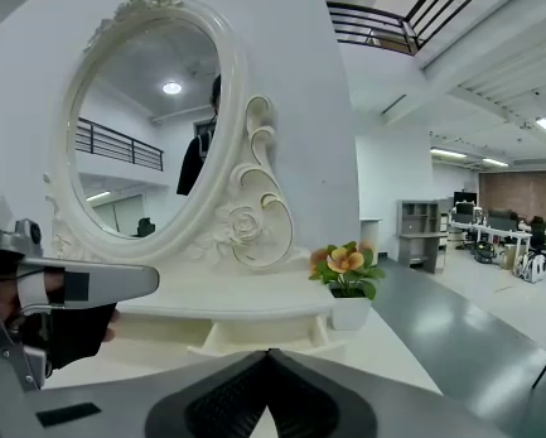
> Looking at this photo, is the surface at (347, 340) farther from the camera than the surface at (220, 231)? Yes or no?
no
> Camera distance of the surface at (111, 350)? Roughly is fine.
The depth of the surface at (111, 350) is 23 centimetres.
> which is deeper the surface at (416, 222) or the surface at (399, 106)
Looking at the surface at (416, 222) and the surface at (399, 106), the one further back is the surface at (416, 222).
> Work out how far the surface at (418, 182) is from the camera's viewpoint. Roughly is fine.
The camera sees the surface at (418, 182) at a depth of 307 centimetres.
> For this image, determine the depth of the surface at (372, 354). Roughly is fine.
By my estimate, the surface at (372, 354) is 21 centimetres from the camera.
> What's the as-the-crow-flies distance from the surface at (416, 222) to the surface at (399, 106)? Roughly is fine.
The Euclidean distance from the surface at (416, 222) to the surface at (399, 106) measures 197 centimetres.
